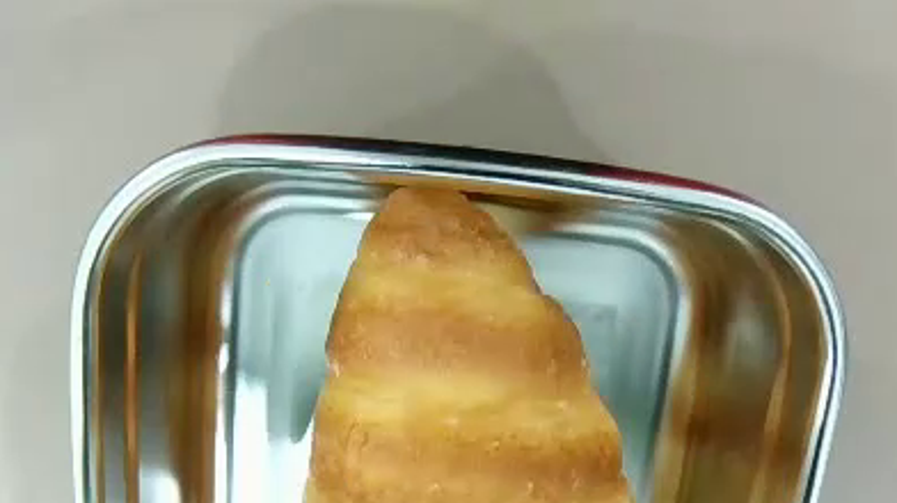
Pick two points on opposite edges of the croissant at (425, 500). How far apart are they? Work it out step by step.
Real size ≈ 6.1 cm
Endpoints: (305, 500), (630, 500)
Apparent size = 630 − 305 = 325 px
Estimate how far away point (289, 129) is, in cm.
17.2
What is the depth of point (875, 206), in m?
0.175
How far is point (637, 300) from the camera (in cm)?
17.8
